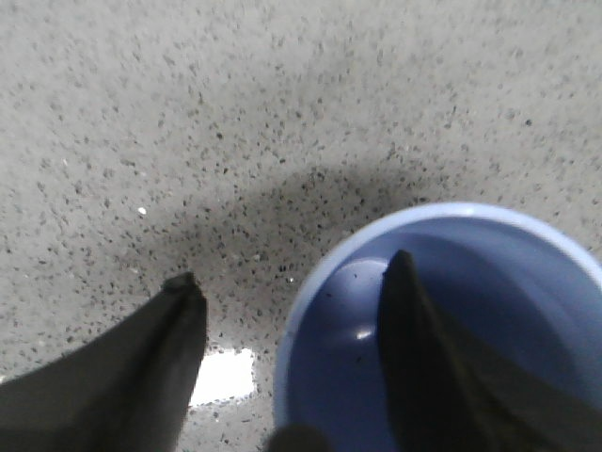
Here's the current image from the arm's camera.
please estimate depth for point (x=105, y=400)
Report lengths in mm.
The depth is 68 millimeters.
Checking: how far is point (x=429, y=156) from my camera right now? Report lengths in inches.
It's roughly 8.2 inches from the lens.
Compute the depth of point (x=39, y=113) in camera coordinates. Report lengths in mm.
Close to 205 millimeters.
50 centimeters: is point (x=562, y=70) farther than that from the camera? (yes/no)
No.
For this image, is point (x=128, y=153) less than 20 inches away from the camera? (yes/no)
Yes.
